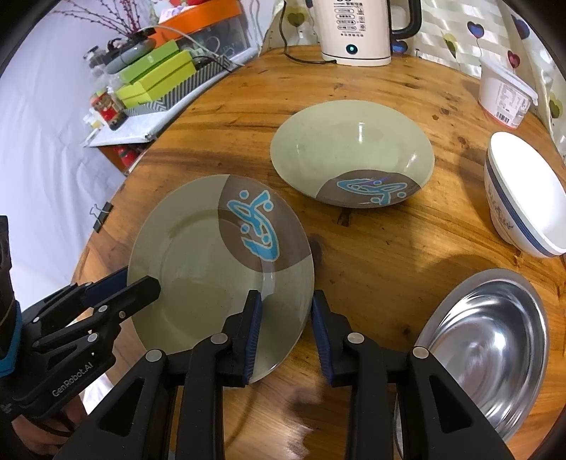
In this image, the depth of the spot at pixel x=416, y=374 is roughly 2.1 inches.
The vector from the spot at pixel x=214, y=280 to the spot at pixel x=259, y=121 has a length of 8.1 inches.
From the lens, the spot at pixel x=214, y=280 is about 5.7 inches away.
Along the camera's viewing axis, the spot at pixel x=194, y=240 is 6.2 inches out.
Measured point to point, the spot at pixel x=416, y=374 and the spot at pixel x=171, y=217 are 7.2 inches apart.
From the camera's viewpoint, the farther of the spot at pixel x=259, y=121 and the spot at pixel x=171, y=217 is the spot at pixel x=259, y=121.
